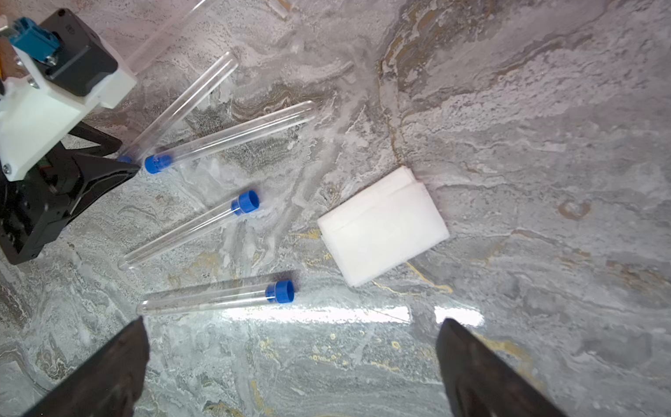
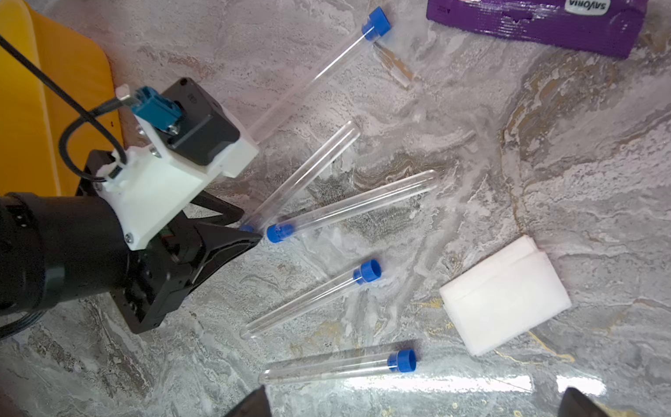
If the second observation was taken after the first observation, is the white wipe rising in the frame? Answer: No.
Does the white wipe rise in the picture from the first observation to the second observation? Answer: No.
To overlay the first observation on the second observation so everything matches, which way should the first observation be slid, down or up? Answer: Down.
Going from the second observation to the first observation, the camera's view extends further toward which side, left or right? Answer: Right.
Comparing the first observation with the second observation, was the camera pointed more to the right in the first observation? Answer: Yes.
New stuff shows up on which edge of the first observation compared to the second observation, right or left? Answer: Right.
